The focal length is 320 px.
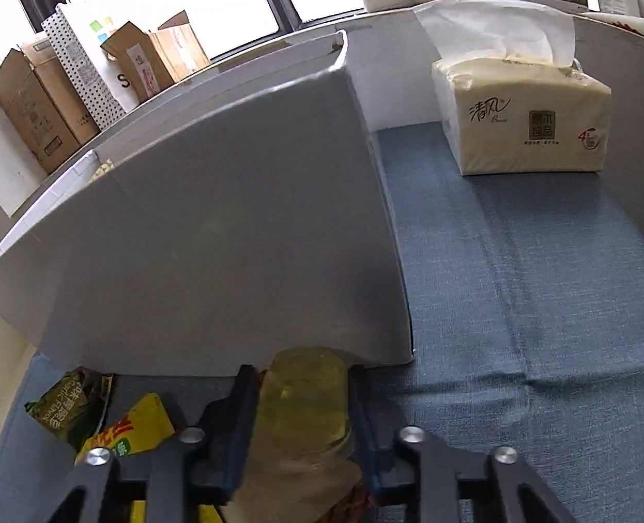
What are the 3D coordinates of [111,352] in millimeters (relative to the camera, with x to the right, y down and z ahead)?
(-123, 51, 151)

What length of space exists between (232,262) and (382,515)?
10.6cm

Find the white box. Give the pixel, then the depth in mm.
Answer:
(212, 247), 90 mm

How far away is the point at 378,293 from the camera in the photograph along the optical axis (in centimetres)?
10.0

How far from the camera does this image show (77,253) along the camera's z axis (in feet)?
0.306

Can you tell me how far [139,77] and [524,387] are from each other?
87.7 cm

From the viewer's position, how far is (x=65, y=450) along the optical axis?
141mm

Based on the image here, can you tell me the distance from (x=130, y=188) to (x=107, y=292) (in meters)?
0.059

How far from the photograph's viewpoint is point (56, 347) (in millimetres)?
163

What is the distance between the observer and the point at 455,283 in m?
0.155

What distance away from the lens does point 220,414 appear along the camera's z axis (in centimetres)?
8.4

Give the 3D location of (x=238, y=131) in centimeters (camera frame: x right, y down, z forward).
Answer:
(-1.8, -2.9, 6.5)

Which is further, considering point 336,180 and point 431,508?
point 336,180

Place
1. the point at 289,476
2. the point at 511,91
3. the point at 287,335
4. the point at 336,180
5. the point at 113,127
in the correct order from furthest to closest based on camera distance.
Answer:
the point at 113,127 > the point at 511,91 > the point at 287,335 > the point at 289,476 > the point at 336,180

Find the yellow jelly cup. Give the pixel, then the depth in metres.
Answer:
[305, 402], 0.110 metres

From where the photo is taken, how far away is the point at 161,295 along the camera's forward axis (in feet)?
0.351

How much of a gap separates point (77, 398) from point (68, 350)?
36 mm

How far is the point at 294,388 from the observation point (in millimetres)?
114

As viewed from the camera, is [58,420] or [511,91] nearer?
[58,420]
